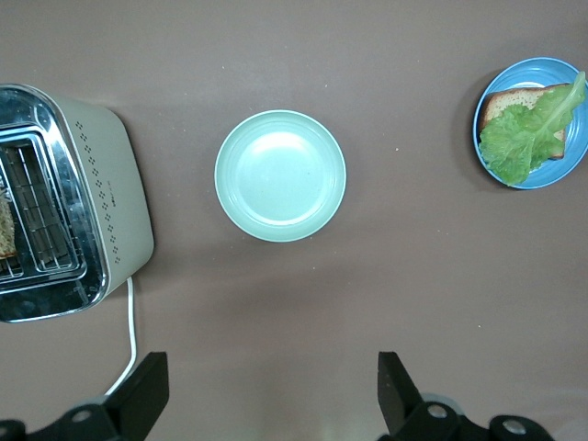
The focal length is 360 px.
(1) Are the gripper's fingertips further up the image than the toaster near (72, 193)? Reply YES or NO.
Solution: NO
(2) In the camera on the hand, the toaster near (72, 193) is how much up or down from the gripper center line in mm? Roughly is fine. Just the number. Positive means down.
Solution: -76
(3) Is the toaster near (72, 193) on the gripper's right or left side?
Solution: left
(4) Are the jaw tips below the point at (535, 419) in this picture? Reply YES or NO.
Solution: NO
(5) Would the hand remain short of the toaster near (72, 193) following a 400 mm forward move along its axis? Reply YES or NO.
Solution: NO
